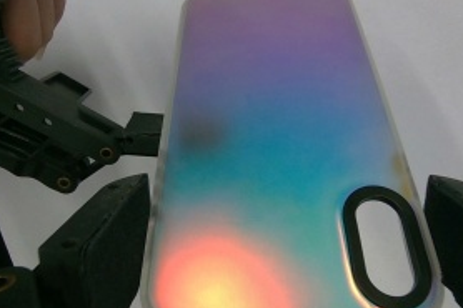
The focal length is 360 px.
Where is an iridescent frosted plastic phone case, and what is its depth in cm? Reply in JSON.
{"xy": [282, 152], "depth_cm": 9.2}
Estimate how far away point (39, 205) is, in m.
0.241
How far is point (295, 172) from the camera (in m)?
0.089
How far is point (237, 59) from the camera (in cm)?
12.0
